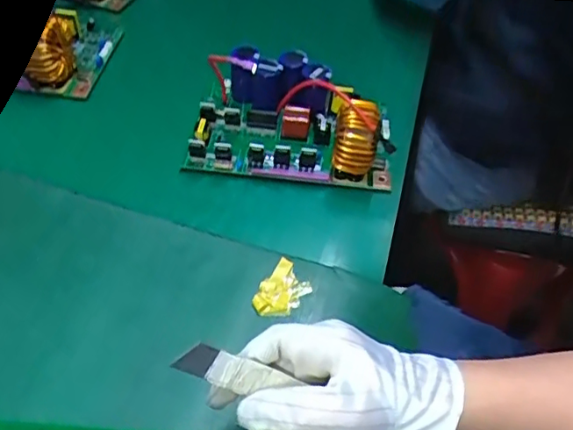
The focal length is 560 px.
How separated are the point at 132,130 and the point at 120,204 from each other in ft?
0.316

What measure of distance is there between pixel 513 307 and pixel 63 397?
879mm

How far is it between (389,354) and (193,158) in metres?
0.266

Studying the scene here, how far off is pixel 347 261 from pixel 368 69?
0.896 ft

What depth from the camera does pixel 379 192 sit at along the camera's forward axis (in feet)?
1.702

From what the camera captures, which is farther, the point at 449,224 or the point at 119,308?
the point at 449,224

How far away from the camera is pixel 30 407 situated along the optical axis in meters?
0.364

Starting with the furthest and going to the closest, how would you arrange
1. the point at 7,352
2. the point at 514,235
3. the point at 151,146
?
the point at 514,235 → the point at 151,146 → the point at 7,352

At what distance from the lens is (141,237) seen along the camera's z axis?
455mm

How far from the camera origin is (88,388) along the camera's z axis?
379mm

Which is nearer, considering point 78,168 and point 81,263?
point 81,263

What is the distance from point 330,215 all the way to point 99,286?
0.203 metres

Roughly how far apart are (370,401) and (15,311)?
0.846 feet

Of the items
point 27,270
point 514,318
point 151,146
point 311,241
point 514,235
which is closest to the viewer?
point 27,270

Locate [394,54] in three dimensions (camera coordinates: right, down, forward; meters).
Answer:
(0.111, -0.164, 0.571)

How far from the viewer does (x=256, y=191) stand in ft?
1.663

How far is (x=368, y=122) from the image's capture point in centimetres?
47.4

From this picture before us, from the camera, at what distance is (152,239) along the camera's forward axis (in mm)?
455

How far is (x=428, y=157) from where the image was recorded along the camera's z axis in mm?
792

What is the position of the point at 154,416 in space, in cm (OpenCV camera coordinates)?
(-8.9, 13.7, 37.8)

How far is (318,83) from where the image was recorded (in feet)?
1.661

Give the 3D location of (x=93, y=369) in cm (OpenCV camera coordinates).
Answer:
(-13.3, 10.7, 38.4)
